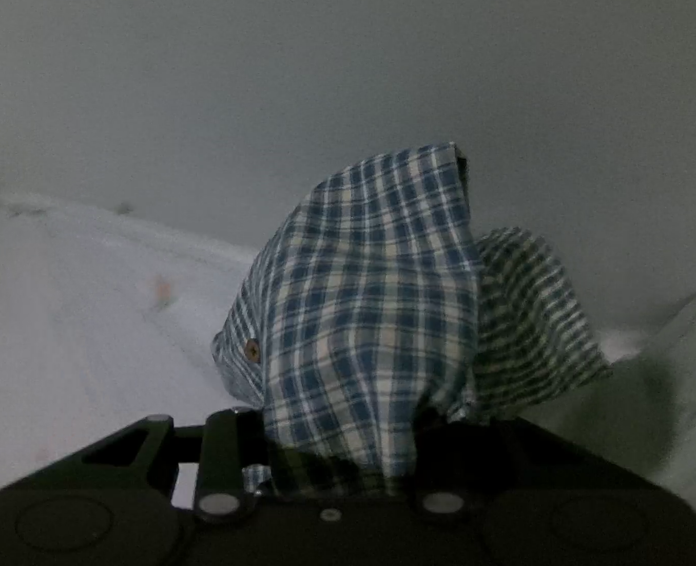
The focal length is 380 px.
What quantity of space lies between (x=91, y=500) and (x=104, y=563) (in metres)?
0.016

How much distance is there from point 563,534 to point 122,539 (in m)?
0.067

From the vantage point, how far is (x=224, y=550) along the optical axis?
0.042 metres

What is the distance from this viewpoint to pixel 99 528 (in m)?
0.039

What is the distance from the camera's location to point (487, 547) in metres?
0.043

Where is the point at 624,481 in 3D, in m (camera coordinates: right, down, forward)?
(0.055, 0.038, 0.052)

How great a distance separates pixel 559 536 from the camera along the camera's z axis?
0.137 ft

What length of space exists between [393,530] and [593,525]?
0.033m

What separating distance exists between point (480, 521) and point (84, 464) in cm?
7.5

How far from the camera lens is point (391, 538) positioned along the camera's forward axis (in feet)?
0.153

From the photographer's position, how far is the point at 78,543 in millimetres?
35

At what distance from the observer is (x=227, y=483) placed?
0.060 metres

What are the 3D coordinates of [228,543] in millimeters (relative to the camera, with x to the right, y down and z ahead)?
(-17, 38, 44)

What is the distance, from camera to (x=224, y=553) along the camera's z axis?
42 mm

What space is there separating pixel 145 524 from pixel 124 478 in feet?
0.054

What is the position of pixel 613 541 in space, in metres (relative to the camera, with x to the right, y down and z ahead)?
(0.041, 0.039, 0.037)

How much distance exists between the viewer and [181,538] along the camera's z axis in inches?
1.69
